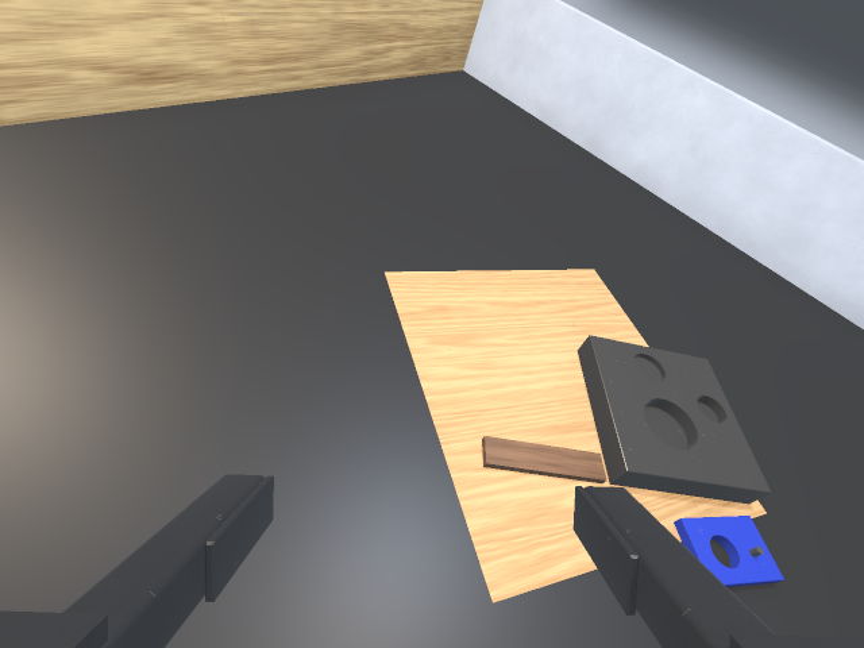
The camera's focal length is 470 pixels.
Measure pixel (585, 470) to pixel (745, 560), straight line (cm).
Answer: 12.8 centimeters
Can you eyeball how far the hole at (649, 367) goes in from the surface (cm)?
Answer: 0.5 centimeters
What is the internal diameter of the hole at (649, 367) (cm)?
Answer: 3.3 centimeters
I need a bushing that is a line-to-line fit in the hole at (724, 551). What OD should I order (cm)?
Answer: 2.3 centimeters
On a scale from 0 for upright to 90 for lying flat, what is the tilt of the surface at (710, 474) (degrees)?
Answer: 90 degrees
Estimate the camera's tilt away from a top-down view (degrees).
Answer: 44 degrees
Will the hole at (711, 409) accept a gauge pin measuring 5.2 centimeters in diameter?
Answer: no
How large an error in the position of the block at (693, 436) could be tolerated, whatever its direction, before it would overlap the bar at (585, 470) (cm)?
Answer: 0.6 centimeters
